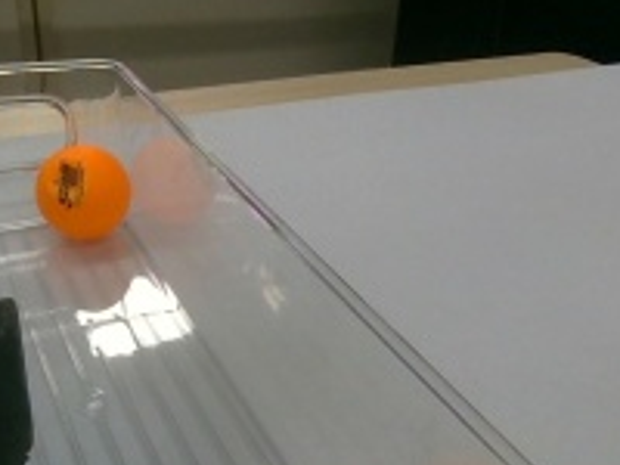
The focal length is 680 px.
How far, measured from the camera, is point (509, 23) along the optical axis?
1451 millimetres

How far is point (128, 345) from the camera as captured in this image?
24.4 centimetres

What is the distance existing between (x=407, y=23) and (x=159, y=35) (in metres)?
0.568

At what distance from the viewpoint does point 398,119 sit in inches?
18.65

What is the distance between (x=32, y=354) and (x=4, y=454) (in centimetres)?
16.8

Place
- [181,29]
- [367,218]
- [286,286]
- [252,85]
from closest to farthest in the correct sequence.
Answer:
1. [286,286]
2. [367,218]
3. [252,85]
4. [181,29]

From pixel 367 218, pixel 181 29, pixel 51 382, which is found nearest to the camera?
pixel 51 382

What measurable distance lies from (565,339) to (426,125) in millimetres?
224

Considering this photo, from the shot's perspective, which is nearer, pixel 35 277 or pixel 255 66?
pixel 35 277

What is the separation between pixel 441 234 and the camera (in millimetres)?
343

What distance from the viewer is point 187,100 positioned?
20.62 inches

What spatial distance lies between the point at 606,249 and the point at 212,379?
0.223 m

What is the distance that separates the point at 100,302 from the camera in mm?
264

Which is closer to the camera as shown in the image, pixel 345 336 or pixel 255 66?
pixel 345 336

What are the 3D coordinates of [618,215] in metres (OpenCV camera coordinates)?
(0.171, -0.009, 0.384)

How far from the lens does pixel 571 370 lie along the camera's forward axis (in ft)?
0.859

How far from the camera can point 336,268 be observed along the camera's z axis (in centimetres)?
30.6

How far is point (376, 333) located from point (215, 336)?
4.53 inches

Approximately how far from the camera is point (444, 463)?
0.450 ft

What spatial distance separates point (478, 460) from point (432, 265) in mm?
194

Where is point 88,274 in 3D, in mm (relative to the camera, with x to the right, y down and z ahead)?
(-94, 18, 279)

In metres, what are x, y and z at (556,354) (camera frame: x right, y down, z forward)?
(0.098, 0.049, 0.270)
